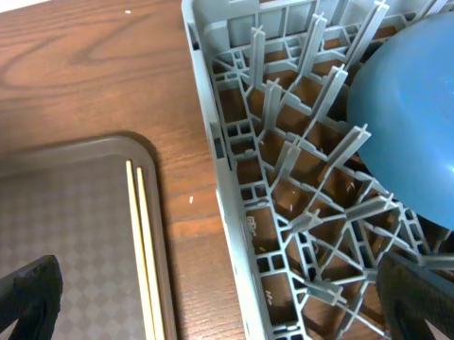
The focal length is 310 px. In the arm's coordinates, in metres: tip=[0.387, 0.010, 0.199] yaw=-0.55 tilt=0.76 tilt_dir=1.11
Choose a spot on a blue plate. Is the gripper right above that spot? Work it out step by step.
Blue plate: at (437, 97)
Spot straight below the gripper: (235, 276)
Offset right in the image ≈ 0.146 m
Offset up in the image ≈ 0.122 m
Image right, in the arm's axes = (cos(yaw), sin(yaw)) = (cos(-0.55), sin(-0.55)) = (0.853, -0.523)
Image up, in the arm's axes = (-sin(yaw), cos(yaw)) = (0.523, 0.853)
Move = offset right * image right + offset up * image up = 0.146 * (0.853, -0.523) + 0.122 * (0.523, 0.853) = (0.188, 0.028) m
Goal = tip + move = (0.387, 0.010) + (0.188, 0.028) = (0.575, 0.038) m
Length of the move = sqrt(0.188^2 + 0.028^2) = 0.190 m
Lined up (within 0.02 m)? 0.190 >= 0.02, so no
